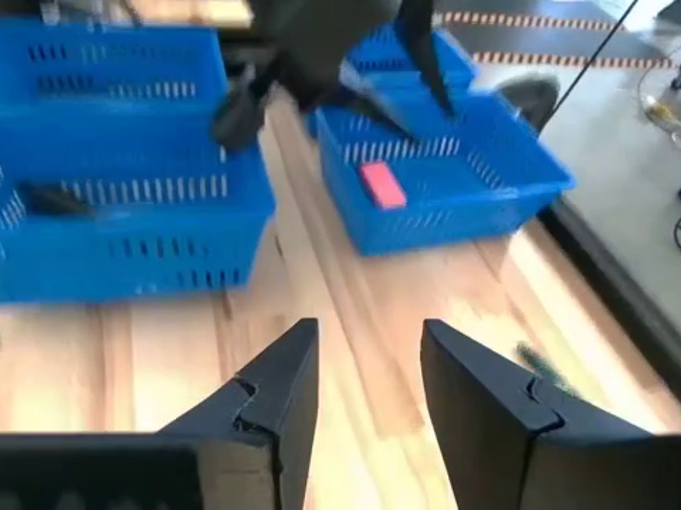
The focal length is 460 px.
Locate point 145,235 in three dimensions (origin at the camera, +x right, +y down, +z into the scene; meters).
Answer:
(-0.088, -0.009, 0.205)

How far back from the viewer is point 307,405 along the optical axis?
3.31 inches

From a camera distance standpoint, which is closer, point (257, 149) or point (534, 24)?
point (257, 149)

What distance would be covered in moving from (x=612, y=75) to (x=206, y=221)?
10.252 feet

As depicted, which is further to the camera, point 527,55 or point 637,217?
point 527,55

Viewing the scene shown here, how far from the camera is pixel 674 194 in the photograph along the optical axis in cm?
195.9

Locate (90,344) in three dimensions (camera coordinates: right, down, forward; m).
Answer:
(-0.129, 0.047, 0.234)

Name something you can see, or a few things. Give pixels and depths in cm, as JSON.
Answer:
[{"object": "dark pen", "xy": [60, 201], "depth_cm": 26.6}]

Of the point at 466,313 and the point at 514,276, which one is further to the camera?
the point at 514,276

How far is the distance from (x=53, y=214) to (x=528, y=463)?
0.947ft

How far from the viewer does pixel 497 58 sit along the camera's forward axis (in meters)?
2.583

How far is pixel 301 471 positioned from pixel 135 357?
181 mm

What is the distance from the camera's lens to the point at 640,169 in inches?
80.86

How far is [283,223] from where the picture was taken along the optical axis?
0.314 metres

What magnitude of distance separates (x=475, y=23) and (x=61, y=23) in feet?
9.951

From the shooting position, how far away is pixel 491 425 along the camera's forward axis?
7.2cm

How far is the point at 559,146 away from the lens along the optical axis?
2081mm

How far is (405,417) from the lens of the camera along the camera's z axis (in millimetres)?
237
